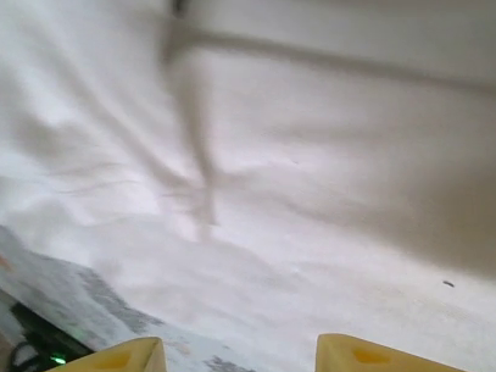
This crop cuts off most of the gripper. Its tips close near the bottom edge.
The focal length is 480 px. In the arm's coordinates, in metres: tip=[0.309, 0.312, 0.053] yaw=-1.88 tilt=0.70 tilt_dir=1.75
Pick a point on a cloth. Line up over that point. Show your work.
Cloth: at (328, 162)
Going straight down, the gripper lands at: (335, 231)
Error right in the picture ≈ -0.004 m
Error up in the picture ≈ 0.020 m
Picture right, in the arm's axes = (cos(yaw), sin(yaw)) = (cos(-1.88), sin(-1.88)) = (-0.304, -0.953)
Picture up, in the arm's axes = (-sin(yaw), cos(yaw)) = (0.953, -0.304)
Move = error right · picture right + error up · picture up = -0.004 · (-0.304, -0.953) + 0.020 · (0.953, -0.304) = (0.020, -0.002) m
New position = tip + move = (0.309, 0.312) + (0.020, -0.002) = (0.329, 0.310) m
Length of the move = √(0.020² + (-0.002)²) = 0.02010 m
Lined up already (within 0.02 m)? 0.02010 ≥ 0.02, so no
